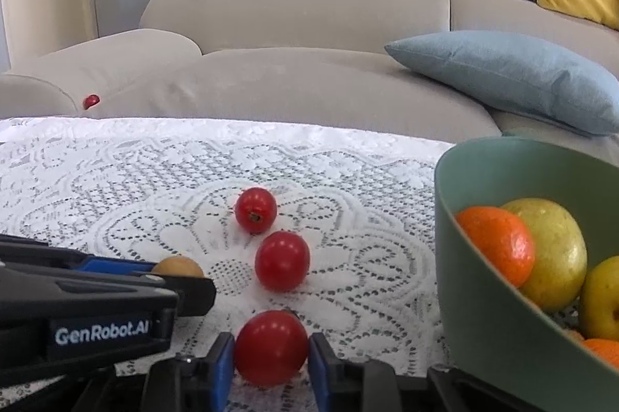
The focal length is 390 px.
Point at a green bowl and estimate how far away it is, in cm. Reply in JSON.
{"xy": [500, 339], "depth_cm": 10.4}
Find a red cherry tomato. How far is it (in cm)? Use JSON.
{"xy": [270, 348], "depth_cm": 13.2}
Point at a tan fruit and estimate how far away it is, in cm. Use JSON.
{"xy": [558, 273], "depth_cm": 15.2}
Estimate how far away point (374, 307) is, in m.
0.204
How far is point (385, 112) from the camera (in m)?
0.491
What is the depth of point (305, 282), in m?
0.221
